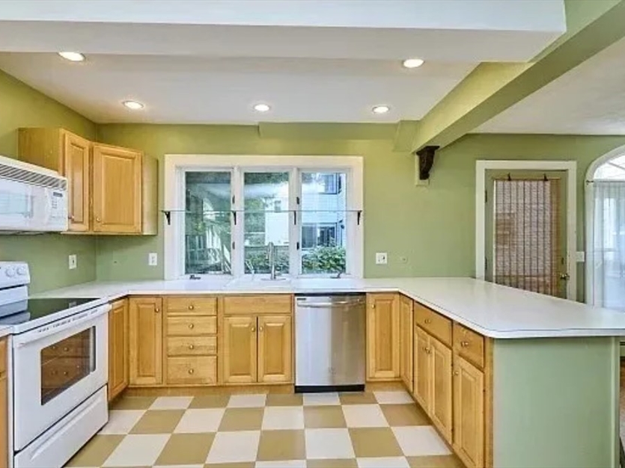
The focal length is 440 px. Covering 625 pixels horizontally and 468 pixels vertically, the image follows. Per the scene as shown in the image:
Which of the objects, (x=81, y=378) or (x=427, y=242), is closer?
(x=81, y=378)

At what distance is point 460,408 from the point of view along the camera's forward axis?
232 cm

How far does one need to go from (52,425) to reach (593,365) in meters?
2.65

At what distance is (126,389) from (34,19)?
8.84 feet

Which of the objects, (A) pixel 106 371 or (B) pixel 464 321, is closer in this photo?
(B) pixel 464 321

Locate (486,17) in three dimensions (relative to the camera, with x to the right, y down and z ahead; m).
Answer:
(0.71, -0.88, 1.81)

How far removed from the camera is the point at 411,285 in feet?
11.8

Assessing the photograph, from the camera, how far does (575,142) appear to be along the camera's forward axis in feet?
14.1

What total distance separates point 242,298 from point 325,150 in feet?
5.18

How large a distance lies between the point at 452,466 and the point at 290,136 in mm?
2829

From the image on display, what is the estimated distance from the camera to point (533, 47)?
1909mm

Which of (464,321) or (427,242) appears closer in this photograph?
(464,321)

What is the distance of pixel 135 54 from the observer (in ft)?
7.26

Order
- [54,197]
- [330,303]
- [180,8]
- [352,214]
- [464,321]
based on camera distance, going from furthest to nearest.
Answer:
1. [352,214]
2. [330,303]
3. [54,197]
4. [464,321]
5. [180,8]

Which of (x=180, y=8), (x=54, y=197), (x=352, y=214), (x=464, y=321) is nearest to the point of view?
(x=180, y=8)

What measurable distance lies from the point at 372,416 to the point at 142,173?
2.63 metres

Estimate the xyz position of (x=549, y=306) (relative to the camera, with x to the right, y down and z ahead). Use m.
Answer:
(1.31, 0.41, 2.48)

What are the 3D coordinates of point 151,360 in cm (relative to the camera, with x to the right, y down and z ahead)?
(-124, 98, 341)

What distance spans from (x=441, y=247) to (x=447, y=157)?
2.78ft

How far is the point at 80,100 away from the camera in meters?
3.26

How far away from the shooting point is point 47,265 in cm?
319

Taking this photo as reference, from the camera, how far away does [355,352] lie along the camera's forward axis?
352cm

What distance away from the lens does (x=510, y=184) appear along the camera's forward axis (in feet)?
13.8
